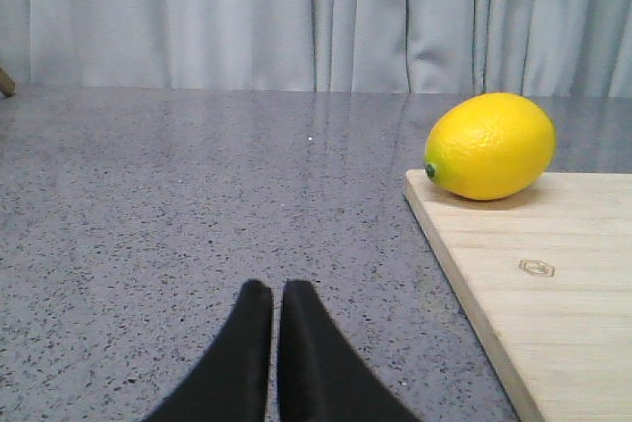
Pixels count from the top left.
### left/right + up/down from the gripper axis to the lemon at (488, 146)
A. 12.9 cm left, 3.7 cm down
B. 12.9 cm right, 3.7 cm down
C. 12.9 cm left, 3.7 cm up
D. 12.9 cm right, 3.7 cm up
B

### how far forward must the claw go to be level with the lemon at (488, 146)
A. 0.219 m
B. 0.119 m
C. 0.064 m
A

